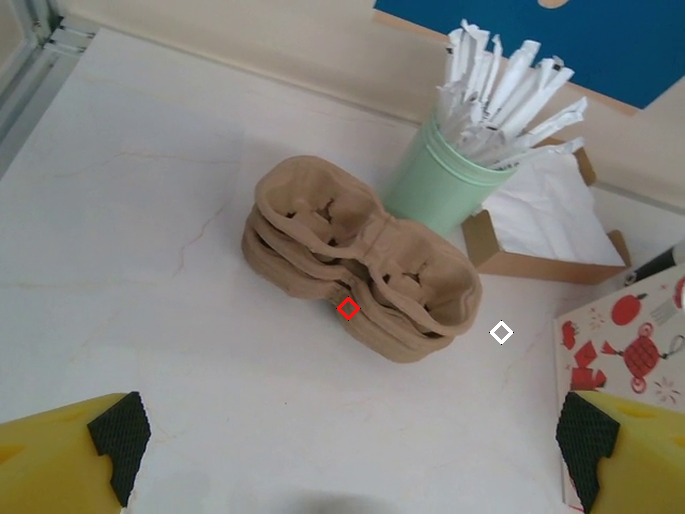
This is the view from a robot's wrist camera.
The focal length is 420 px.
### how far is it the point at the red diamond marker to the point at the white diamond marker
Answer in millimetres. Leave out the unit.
224

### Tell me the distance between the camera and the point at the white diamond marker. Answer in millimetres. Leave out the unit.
496

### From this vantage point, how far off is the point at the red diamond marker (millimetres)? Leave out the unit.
374

